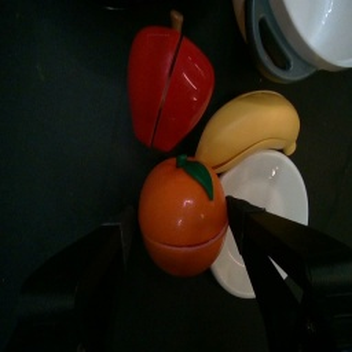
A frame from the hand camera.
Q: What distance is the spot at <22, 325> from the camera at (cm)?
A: 6.9 cm
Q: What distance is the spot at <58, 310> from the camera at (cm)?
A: 6.9 cm
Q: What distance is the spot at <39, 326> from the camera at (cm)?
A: 6.9 cm
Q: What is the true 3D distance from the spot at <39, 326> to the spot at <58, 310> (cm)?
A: 0.7 cm
